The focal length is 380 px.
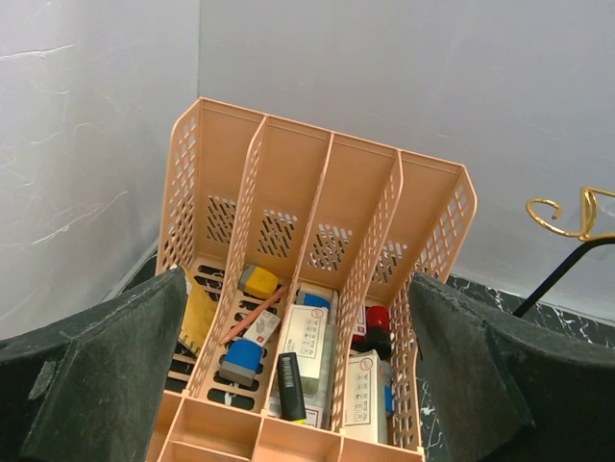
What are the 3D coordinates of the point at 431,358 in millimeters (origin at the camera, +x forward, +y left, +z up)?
(121, -43, -40)

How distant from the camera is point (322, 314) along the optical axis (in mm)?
513

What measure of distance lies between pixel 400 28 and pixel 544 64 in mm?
206

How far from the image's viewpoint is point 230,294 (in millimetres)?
503

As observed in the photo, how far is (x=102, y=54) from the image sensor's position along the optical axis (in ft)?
1.335

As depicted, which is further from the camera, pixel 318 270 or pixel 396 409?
pixel 318 270

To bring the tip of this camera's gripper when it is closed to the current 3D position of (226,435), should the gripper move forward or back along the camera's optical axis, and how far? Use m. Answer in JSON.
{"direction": "forward", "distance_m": 0.237}

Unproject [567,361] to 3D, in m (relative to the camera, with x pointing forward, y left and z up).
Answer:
(0.063, -0.045, -0.022)

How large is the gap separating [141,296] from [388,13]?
21.75 inches

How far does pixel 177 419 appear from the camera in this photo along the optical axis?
0.349 m

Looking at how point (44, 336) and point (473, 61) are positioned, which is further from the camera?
point (473, 61)

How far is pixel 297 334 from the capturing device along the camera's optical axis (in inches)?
19.01

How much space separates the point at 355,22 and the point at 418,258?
34.8cm

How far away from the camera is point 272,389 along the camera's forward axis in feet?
1.443

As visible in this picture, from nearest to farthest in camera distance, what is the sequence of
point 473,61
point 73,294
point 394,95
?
point 73,294 < point 473,61 < point 394,95

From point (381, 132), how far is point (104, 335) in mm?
596

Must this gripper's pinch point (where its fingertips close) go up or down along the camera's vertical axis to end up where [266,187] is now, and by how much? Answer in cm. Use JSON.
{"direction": "up", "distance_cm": 8.0}

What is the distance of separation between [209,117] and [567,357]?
1.444 feet

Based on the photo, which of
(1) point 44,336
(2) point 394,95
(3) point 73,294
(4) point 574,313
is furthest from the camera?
(4) point 574,313

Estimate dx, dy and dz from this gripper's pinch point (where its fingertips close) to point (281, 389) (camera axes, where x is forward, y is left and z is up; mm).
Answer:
(273, 20, -156)

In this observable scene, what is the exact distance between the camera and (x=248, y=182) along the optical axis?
42.5cm

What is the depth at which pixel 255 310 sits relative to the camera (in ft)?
1.767

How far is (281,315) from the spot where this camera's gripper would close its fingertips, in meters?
0.410

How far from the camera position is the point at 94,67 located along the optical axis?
40.4 centimetres

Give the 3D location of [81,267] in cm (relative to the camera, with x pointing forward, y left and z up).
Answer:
(49.0, 28.7, -4.4)

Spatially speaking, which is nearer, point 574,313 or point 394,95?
point 394,95

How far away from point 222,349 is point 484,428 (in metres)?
0.444
